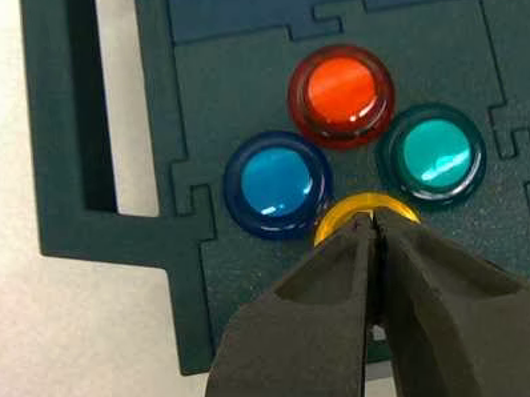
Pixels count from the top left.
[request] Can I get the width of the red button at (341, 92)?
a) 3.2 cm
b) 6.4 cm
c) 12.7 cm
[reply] a) 3.2 cm
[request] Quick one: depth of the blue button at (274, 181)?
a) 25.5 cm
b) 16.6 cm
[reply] b) 16.6 cm
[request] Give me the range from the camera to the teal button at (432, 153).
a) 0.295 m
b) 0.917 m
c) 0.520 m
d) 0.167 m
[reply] d) 0.167 m
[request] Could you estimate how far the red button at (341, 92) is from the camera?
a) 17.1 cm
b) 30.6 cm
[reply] a) 17.1 cm
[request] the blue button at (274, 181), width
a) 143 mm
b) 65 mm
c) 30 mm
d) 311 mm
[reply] c) 30 mm
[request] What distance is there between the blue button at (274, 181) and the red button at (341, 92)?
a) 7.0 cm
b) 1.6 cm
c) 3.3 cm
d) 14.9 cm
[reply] c) 3.3 cm
